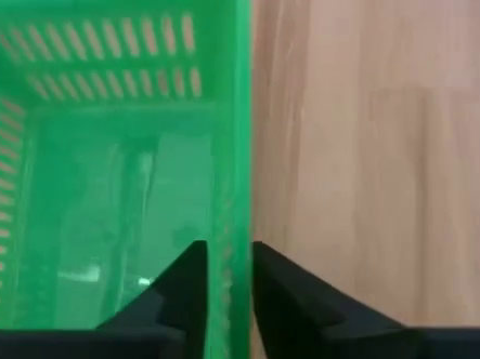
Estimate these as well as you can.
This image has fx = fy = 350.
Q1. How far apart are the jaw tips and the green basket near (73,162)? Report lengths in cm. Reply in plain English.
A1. The green basket near (73,162) sits 9.1 cm from the gripper's fingertips.

